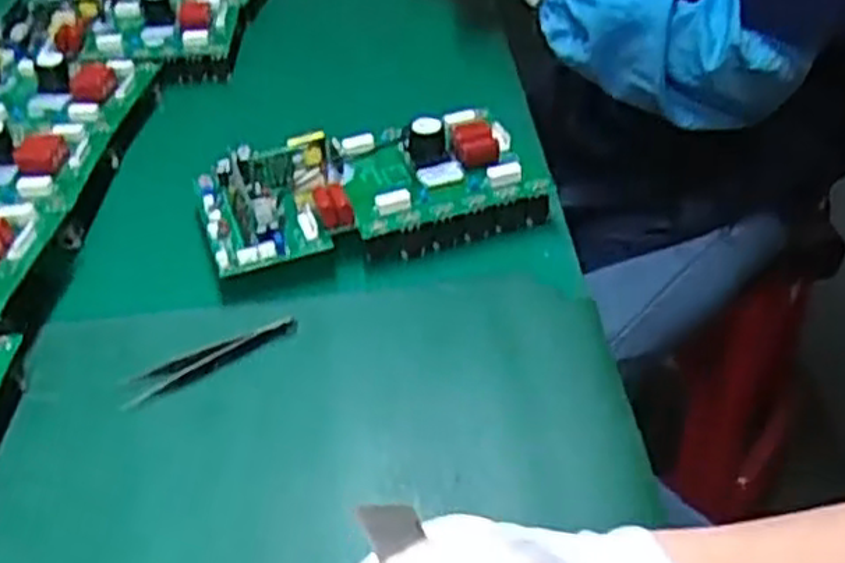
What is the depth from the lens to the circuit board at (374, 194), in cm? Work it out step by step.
Edges: (203, 230), (547, 178)
Physical size parallel to the image plane ~ 24.5 cm
Apparent size = sqrt((547 - 203)**2 + (230 - 178)**2) = 348 px
Focal length ~ 900 px
Distance = focal length * physical size / apparent size = 900 * 24.5 / 348 = 63.4 cm
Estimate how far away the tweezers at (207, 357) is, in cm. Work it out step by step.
Edges: (129, 400), (296, 326)
Physical size parallel to the image plane ~ 10.8 cm
Apparent size = sqrt((296 - 129)**2 + (400 - 326)**2) = 183 px
Distance = focal length * physical size / apparent size = 900 * 10.8 / 183 = 53.1 cm
